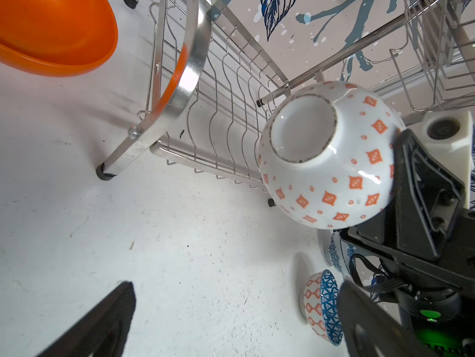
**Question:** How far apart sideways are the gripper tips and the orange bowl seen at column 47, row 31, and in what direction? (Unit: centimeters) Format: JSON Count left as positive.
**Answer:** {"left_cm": 15.9}

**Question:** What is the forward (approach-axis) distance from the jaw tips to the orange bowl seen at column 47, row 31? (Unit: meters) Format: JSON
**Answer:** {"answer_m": 0.151}

